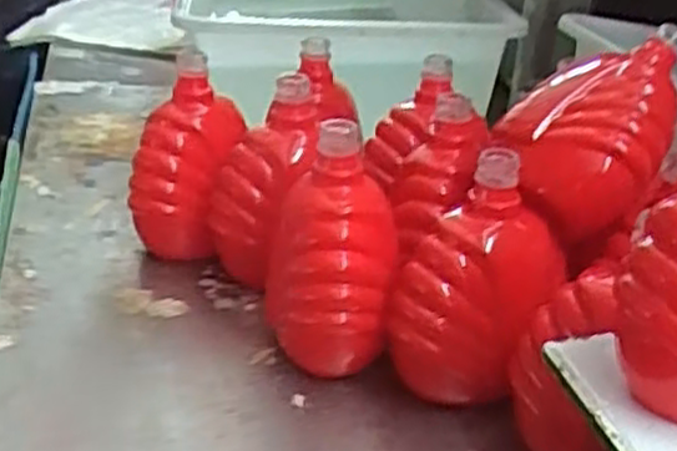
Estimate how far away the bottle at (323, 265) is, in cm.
64.0
